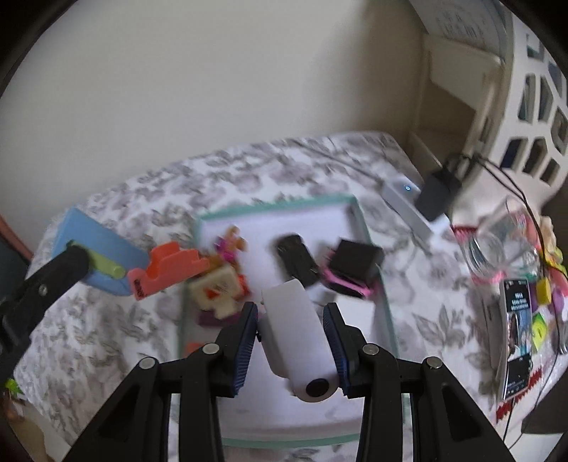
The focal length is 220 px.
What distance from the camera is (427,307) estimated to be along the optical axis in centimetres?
22.1

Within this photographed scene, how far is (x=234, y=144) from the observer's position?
0.448 m

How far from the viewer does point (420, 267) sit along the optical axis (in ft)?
0.824

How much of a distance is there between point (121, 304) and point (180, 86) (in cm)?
43.7

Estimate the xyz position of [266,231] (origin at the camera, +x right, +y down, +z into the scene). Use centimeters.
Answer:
(-3.0, -2.7, 30.4)

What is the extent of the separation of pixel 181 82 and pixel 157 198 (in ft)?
0.853

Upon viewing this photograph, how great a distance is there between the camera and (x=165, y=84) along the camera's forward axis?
0.311 metres

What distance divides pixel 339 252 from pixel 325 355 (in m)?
0.158

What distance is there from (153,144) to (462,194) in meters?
0.647

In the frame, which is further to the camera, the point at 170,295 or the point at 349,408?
the point at 170,295

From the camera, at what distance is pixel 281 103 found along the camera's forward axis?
1.273 feet

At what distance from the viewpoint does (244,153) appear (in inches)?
16.72

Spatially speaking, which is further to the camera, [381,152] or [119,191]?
[119,191]

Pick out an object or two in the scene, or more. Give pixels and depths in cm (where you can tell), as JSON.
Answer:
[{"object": "phone", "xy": [517, 337]}, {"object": "tray", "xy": [386, 313], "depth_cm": 20.6}, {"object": "white power strip", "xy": [408, 206], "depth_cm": 27.3}, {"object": "floral bedcover", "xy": [106, 341]}, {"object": "black plug", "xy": [438, 190], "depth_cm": 21.4}, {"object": "black gadget", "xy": [296, 261], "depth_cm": 24.5}]

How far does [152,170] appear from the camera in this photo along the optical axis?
459mm

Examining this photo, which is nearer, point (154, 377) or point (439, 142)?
point (154, 377)

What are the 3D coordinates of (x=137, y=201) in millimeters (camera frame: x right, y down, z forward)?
(-336, -109, 398)

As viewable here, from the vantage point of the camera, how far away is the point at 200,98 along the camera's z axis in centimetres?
35.7
